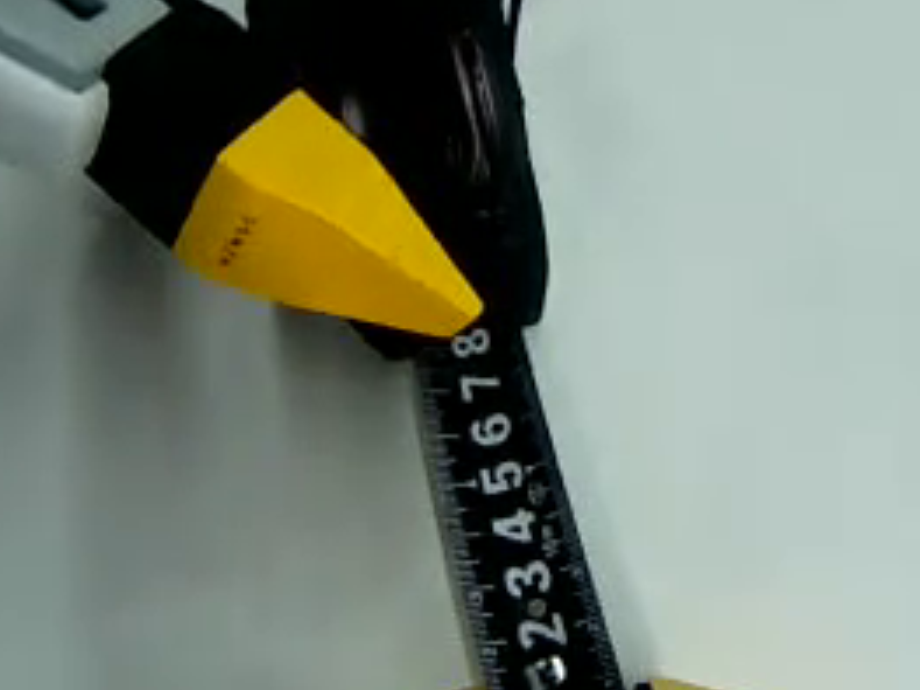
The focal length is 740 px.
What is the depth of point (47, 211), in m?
0.20
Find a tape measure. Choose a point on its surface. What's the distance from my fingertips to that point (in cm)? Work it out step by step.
Where the fingertips would meet: at (595, 677), depth ≈ 12.5 cm
Tape measure: at (519, 576), depth ≈ 12.2 cm
Forward = object depth - fingertip depth = 12.2 - 12.5 = -0.3 cm
Right of the fingertips ≈ -1.3 cm
Down from the fingertips ≈ -2.1 cm
Total distance = sqrt(forward^2 + right^2 + down^2) = sqrt((-0.3)^2 + (-1.3)^2 + (-2.1)^2) = 2.5 cm
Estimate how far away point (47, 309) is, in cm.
17.8
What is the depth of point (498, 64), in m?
0.12
